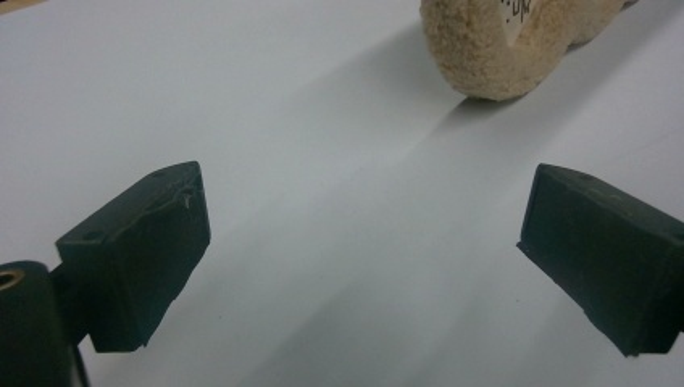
nearest pick (the spot at pixel <384, 70>, the spot at pixel <139, 34>):
the spot at pixel <384, 70>
nearest pick (the spot at pixel <34, 123>, the spot at pixel <76, 216>):
the spot at pixel <76, 216>
nearest pick (the spot at pixel <454, 62>, the spot at pixel <423, 286>):
the spot at pixel <423, 286>
the spot at pixel <499, 45> depth estimate:
16 centimeters
range the spot at pixel <34, 123> to the spot at pixel <139, 34>:
11 centimeters
estimated 3D distance, the spot at pixel <384, 70> to the spot at pixel <454, 62>:
8 centimeters
